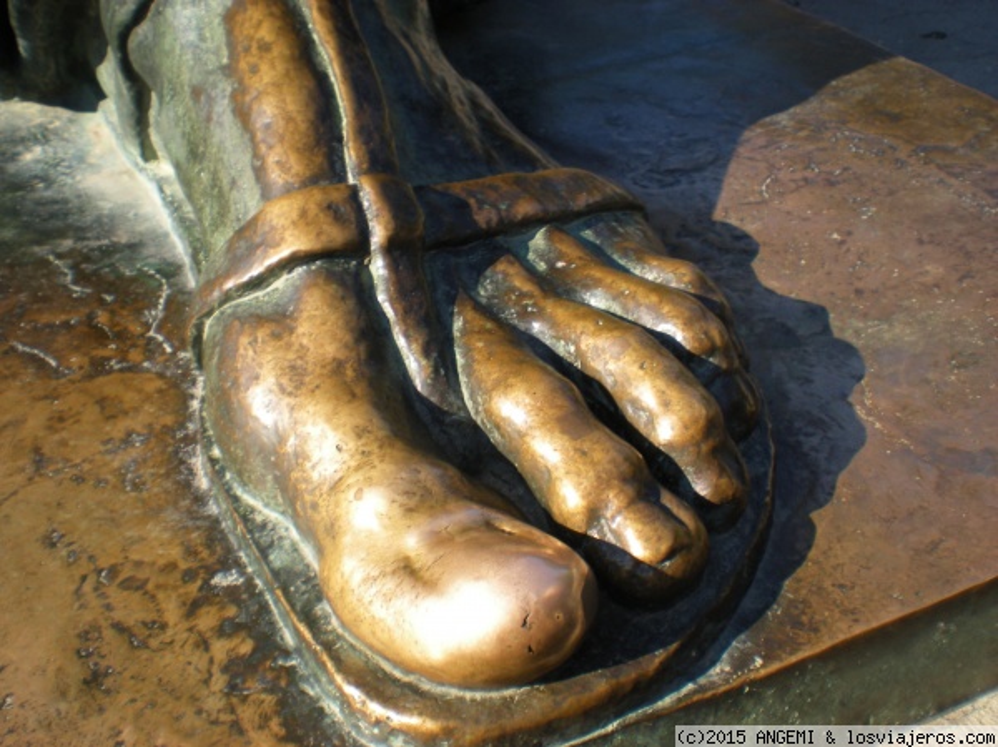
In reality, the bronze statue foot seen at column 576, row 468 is 0.4m wide.
